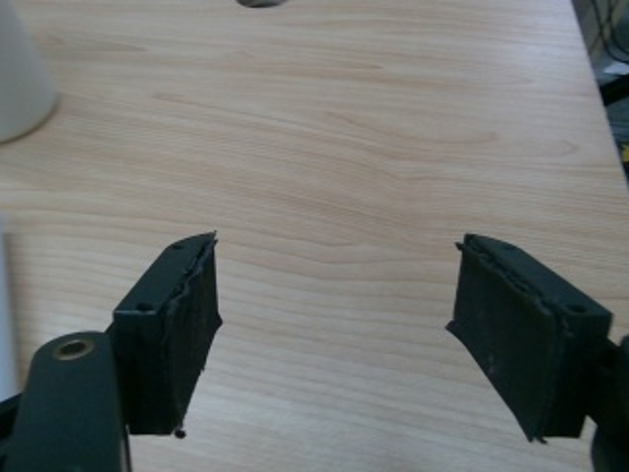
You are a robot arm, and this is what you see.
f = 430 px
1. Is the surface at (411, 154) at less than 18 cm from the camera? Return a boolean.
false
2. Is the surface at (126, 327) at less than 5 cm from the camera? Return a boolean.
false
3. Is the surface at (168, 288) at less than 10 cm from the camera? Return a boolean.
true
4. Is the surface at (164, 22) at less than 45 cm from the camera? Return a boolean.
true
5. Is the surface at (376, 242) at less than 30 cm from the camera? Return a boolean.
true
6. Is the surface at (195, 118) at less than 34 cm from the camera? Return a boolean.
true
